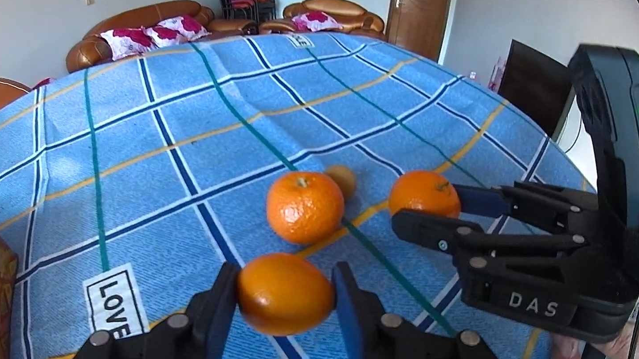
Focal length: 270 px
To hold on to the smooth orange located at (424, 191) with a single half-width crop, which side should I cut away, left or right?
a. left b. right
Answer: a
If pixel size alone were used to judge real size, would that method overestimate or underestimate the small orange fruit located at (286, 297) relative to the smooth orange located at (424, 191)?
a. underestimate b. overestimate
Answer: b
If you're looking at the small orange fruit located at (286, 297) in the image and want to look at the smooth orange located at (424, 191) next, which way do you shift your gaze, left or right?
a. right b. left
Answer: a
A gripper starting at the camera moves straight at a fixed speed. Which of the small orange fruit located at (286, 297) or the smooth orange located at (424, 191) takes less time to reach?
a. the small orange fruit b. the smooth orange
Answer: a
